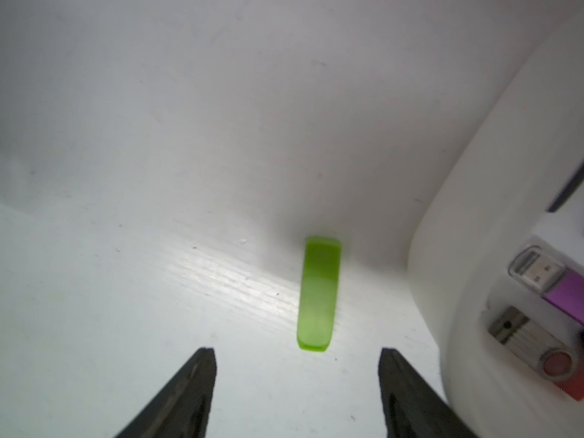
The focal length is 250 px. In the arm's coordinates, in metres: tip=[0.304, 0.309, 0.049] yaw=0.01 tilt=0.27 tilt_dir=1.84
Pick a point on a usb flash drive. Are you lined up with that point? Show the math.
Usb flash drive: at (565, 289)
Where the gripper would land: (295, 313)
Error right in the image ~ 0.126 m
Error up in the image ~ 0.018 m
Image right, in the arm's axes = (cos(yaw), sin(yaw)) = (cos(0.01), sin(0.01)) = (1.000, 0.010)
Image up, in the arm's axes = (-sin(yaw), cos(yaw)) = (-0.010, 1.000)
Move = error right * image right + error up * image up = 0.126 * (1.000, 0.010) + 0.018 * (-0.010, 1.000) = (0.126, 0.019) m
New position = tip + move = (0.304, 0.309) + (0.126, 0.019) = (0.430, 0.328) m
Distance to move = sqrt(0.126**2 + 0.019**2) = 0.127 m
Lined up (within 0.02 m)? 0.127 >= 0.02, so no
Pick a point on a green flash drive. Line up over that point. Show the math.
Green flash drive: at (321, 264)
Where the gripper would land: (295, 313)
Error right in the image ~ 0.012 m
Error up in the image ~ 0.025 m
Image right, in the arm's axes = (cos(yaw), sin(yaw)) = (cos(0.01), sin(0.01)) = (1.000, 0.010)
Image up, in the arm's axes = (-sin(yaw), cos(yaw)) = (-0.010, 1.000)
Move = error right * image right + error up * image up = 0.012 * (1.000, 0.010) + 0.025 * (-0.010, 1.000) = (0.012, 0.025) m
New position = tip + move = (0.304, 0.309) + (0.012, 0.025) = (0.316, 0.334) m
Distance to move = sqrt(0.012**2 + 0.025**2) = 0.028 m
Lined up before moving (within 0.02 m)? 0.028 >= 0.02, so no
